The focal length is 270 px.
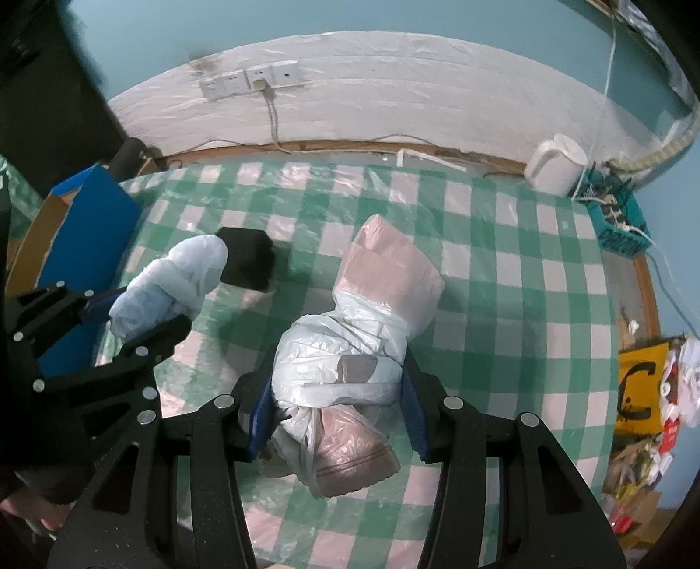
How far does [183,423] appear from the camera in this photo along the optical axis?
0.219 feet

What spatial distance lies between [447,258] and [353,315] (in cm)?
16.2

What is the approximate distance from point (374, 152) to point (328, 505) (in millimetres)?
860

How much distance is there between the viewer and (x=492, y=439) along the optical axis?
0.202 ft

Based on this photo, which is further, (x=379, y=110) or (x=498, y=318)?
(x=379, y=110)

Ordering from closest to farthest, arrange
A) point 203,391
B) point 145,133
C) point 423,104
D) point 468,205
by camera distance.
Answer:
point 203,391
point 468,205
point 423,104
point 145,133

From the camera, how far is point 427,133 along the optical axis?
0.690 m

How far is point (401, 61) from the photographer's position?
0.486m

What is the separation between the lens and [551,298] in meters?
0.208

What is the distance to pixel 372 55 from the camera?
0.485 m

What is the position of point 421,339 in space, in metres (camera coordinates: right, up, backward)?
(0.069, -0.047, -0.218)

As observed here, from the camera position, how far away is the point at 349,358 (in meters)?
0.095

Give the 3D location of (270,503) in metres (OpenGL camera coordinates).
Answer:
(-0.056, -0.177, -0.160)

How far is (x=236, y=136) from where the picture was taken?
30.76 inches

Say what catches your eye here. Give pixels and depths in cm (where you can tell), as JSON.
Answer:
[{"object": "white kettle", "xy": [556, 164], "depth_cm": 48.5}, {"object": "yellow bag", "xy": [638, 385]}]

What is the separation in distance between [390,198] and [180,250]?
0.197 meters

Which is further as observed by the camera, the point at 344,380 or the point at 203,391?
the point at 203,391

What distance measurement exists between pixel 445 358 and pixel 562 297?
0.480 ft
